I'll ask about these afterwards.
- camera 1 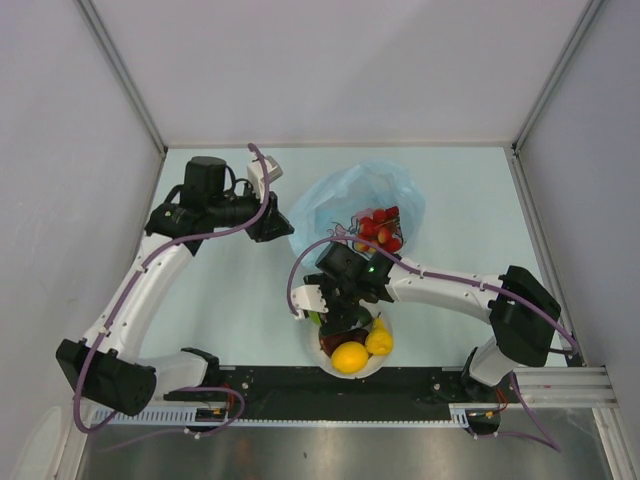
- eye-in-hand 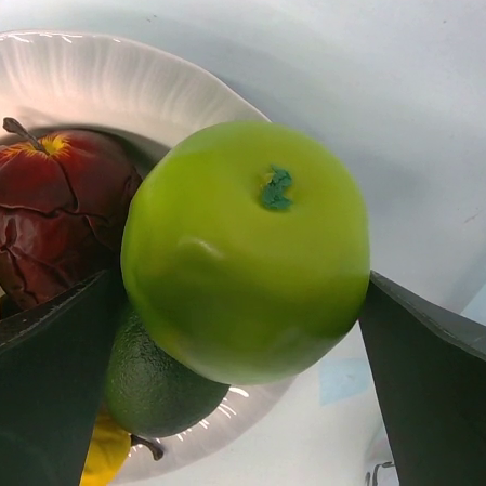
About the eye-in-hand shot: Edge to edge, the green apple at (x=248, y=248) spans 7 centimetres.
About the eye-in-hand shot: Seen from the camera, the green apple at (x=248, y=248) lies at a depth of 10 centimetres.
